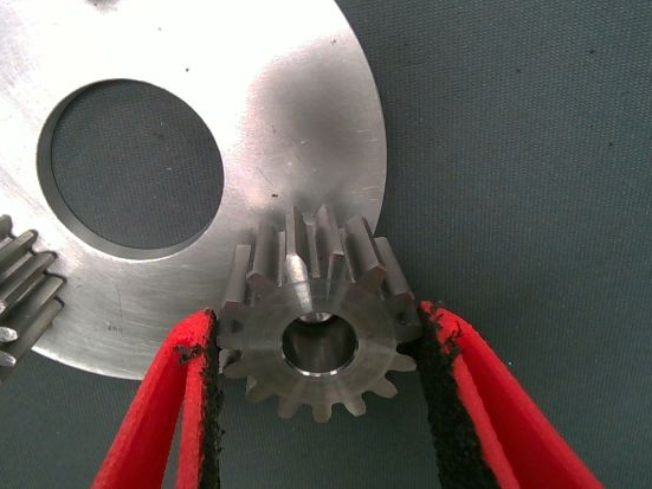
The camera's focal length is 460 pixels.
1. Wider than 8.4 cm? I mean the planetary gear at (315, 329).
no
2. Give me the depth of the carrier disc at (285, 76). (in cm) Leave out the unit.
11.2
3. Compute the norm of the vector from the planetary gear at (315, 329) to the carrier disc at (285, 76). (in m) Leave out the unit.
0.061
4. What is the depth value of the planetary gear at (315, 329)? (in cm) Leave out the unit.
10.0
